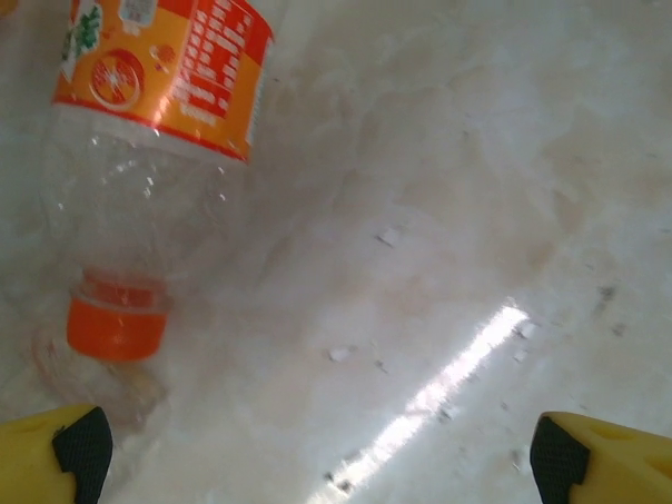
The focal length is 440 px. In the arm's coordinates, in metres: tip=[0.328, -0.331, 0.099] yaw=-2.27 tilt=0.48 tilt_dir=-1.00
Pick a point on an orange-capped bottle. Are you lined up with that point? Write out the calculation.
Orange-capped bottle: pixel (147, 167)
Spot straight below the gripper: (289, 356)
Gap right in the picture ≈ -0.042 m
Gap up in the picture ≈ 0.061 m
Picture right, in the arm's axes = (cos(yaw), sin(yaw)) = (cos(-2.27), sin(-2.27)) = (-0.644, -0.765)
Picture up, in the arm's axes = (-sin(yaw), cos(yaw)) = (0.765, -0.644)
Move = gap right × picture right + gap up × picture up = -0.042 × (-0.644, -0.765) + 0.061 × (0.765, -0.644) = (0.074, -0.007) m
Goal = tip + move = (0.328, -0.331) + (0.074, -0.007) = (0.402, -0.338) m
Length of the move = √(0.074² + (-0.007)²) = 0.074 m
Lined up (within 0.02 m)? 0.074 ≥ 0.02, so no
